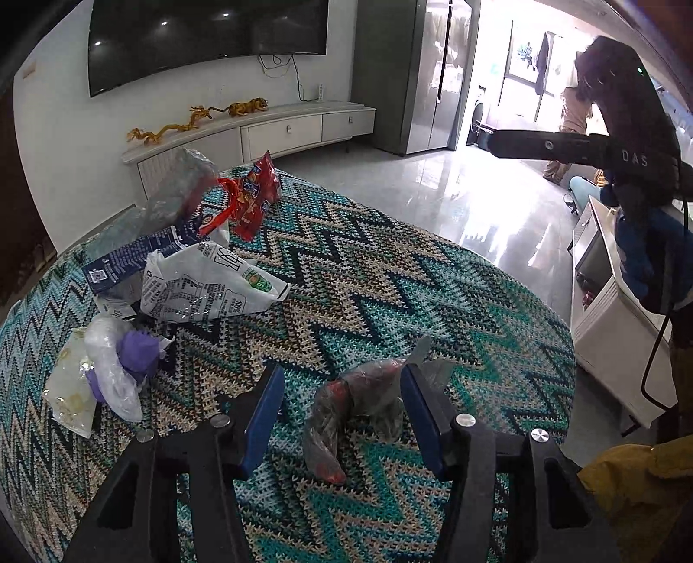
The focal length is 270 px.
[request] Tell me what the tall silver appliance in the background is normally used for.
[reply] It looks like a refrigerator, which is normally used for keeping food and drinks cold.
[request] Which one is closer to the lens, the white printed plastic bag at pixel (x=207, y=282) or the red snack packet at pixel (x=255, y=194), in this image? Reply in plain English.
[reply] I'd say the white printed plastic bag.
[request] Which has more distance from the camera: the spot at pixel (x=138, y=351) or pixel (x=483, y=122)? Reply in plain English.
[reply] The farther one is pixel (x=483, y=122).
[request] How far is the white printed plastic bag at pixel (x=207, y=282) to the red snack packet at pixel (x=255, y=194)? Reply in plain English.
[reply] ~12 cm
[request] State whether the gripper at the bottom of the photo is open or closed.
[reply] The gripper is open, with a wide gap between its two fingers.
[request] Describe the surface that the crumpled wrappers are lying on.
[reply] They are lying on a surface covered with a zigzag-patterned knit cloth in teal, beige and dark colours.
